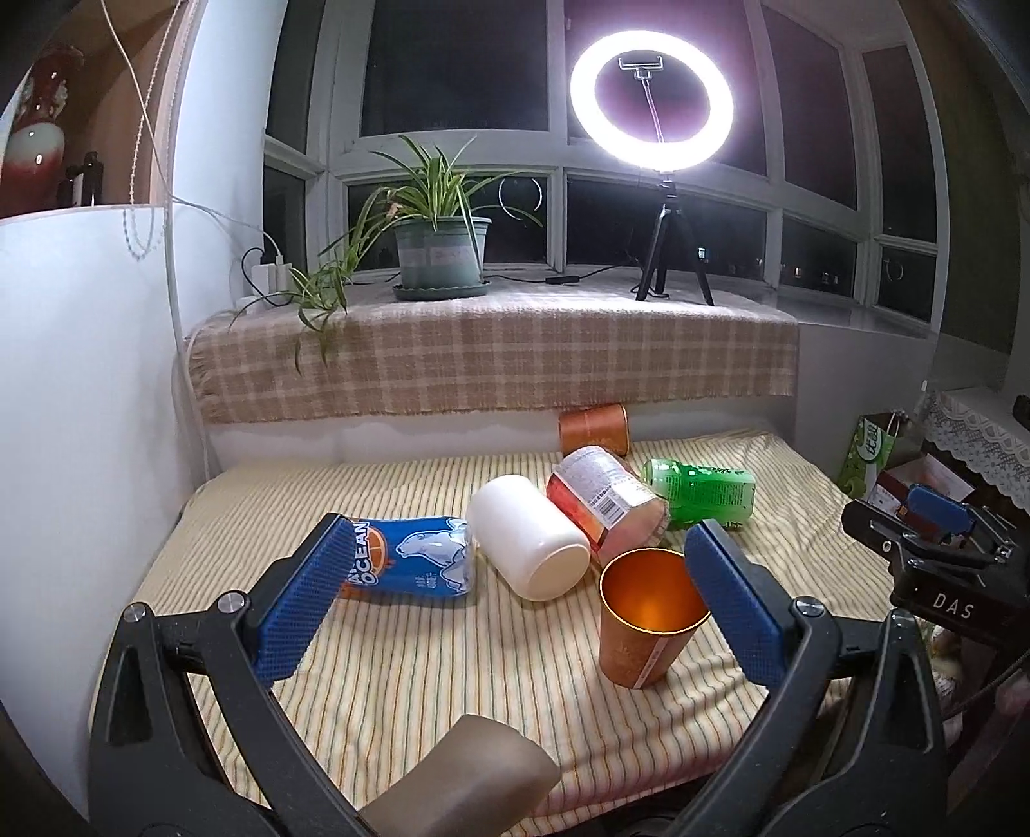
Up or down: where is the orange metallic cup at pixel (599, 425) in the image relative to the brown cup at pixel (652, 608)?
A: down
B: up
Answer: B
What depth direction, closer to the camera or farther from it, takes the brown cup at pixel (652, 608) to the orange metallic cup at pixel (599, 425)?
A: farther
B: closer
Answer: A
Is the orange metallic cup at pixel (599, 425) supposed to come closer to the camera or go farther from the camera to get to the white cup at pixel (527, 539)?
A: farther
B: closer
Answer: B
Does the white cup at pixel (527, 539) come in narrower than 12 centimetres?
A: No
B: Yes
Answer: B
